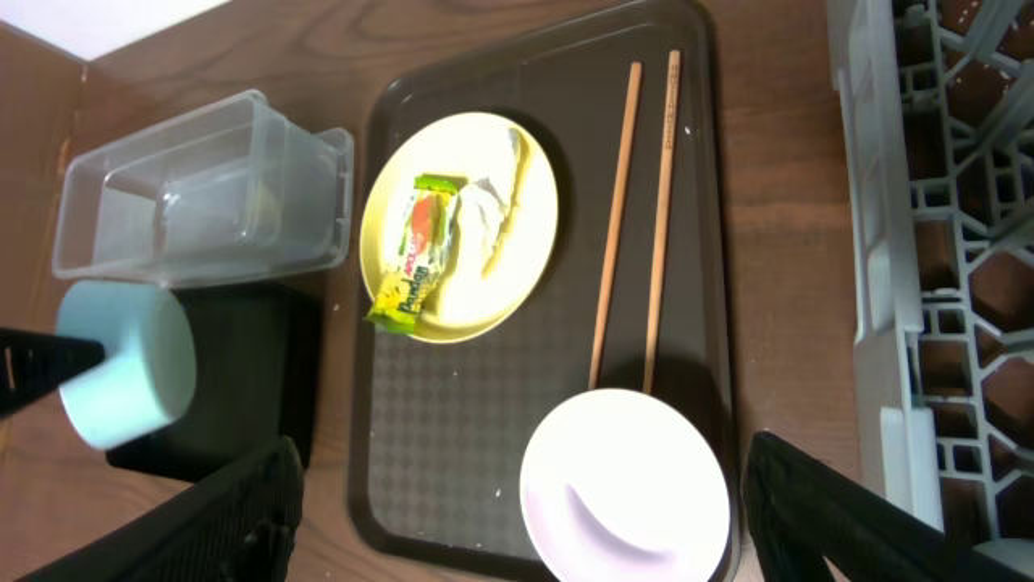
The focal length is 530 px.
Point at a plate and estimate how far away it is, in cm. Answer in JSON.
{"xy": [622, 482], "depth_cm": 33.2}
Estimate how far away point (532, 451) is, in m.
0.321
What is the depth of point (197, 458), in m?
0.536
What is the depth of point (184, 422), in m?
0.555
